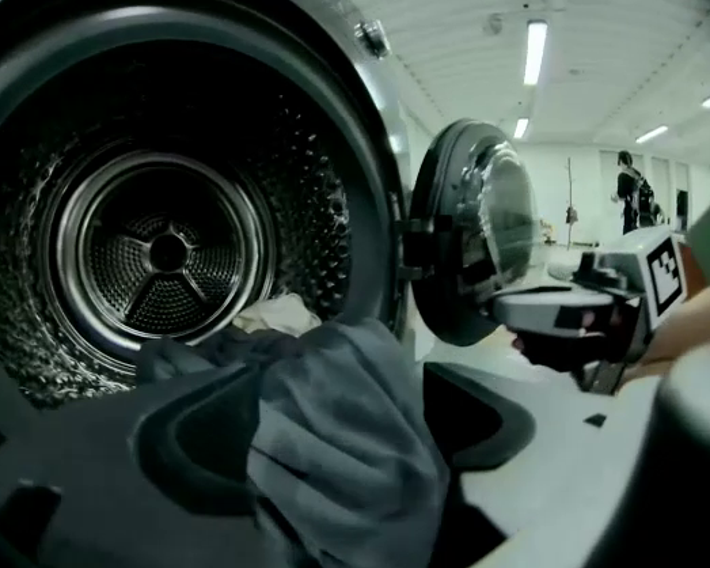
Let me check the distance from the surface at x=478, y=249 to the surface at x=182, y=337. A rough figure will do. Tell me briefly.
Approximately 67 cm.
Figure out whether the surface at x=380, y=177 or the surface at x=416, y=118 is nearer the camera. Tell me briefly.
The surface at x=380, y=177 is the nearer one.
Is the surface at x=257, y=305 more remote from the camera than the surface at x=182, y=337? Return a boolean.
False
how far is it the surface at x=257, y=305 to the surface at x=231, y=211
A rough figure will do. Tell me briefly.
Straight line: 33 cm.
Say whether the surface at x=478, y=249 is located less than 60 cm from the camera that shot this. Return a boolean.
True
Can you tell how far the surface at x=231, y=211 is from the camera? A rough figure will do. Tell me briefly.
Somewhere near 49 cm.
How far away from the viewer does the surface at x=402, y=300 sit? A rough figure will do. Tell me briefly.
About 31 cm.
